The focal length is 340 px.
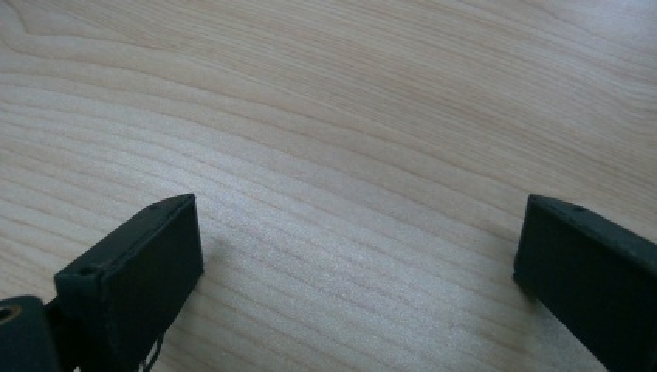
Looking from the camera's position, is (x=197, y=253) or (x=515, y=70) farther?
(x=515, y=70)

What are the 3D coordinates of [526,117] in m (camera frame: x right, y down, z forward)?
(0.073, -0.026, 0.122)

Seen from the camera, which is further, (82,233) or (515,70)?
(515,70)

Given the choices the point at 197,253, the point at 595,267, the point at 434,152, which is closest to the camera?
the point at 595,267

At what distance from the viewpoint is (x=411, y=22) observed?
0.14 metres

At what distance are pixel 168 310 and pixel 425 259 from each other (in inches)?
2.71

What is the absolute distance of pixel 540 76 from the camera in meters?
0.13

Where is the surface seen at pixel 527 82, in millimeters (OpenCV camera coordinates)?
(78, -40, 129)

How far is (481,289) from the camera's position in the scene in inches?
3.75

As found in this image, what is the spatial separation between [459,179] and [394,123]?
0.03m

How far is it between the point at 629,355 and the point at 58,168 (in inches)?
6.29

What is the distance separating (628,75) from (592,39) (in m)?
0.02

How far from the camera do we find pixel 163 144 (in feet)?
0.39

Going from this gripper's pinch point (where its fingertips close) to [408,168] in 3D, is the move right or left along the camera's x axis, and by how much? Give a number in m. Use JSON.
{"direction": "right", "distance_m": 0.018}

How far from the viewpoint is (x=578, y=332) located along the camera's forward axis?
0.231ft

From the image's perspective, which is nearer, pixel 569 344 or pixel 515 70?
pixel 569 344

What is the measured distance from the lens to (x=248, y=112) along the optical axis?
0.12 m

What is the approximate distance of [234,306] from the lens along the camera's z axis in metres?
0.09

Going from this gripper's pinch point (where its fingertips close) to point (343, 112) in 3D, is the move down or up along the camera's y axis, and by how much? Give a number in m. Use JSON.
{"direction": "up", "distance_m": 0.036}

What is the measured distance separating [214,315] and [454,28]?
0.14 m

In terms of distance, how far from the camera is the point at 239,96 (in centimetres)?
12.7

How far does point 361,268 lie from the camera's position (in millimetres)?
98

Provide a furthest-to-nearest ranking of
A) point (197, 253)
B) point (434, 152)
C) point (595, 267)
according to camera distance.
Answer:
point (434, 152)
point (197, 253)
point (595, 267)

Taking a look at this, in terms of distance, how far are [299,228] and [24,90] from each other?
12.1cm

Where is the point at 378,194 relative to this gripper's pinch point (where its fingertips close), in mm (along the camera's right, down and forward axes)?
(8, -6, -4)

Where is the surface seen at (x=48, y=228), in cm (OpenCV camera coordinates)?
(-8.7, 1.3, 10.4)

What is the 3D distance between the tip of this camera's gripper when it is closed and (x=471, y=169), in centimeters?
4.2
